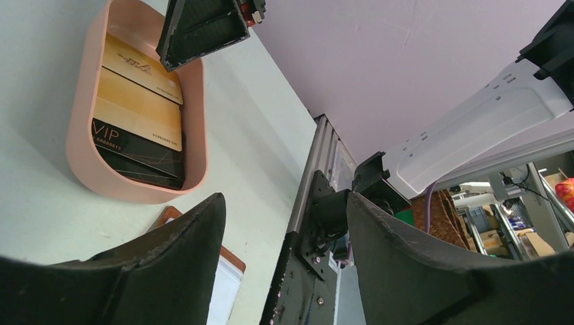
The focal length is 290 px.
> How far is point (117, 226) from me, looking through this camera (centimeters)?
I'd say 22.2 centimeters.
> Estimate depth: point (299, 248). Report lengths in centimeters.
39.8 centimeters, roughly.
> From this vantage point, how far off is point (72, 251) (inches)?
Estimated at 7.6 inches.
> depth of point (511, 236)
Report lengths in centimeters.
It's about 341.7 centimeters away.
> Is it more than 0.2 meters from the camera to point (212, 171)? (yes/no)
yes
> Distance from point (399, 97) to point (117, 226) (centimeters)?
Somewhere around 61.1 centimeters.
